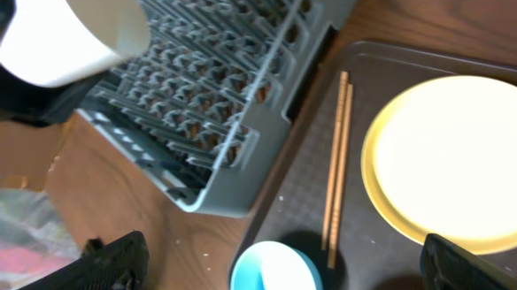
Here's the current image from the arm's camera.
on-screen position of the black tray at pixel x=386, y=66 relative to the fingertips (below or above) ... above
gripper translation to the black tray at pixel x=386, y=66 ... right by 0.136 m, up by 0.018 m, forward by 0.316 m
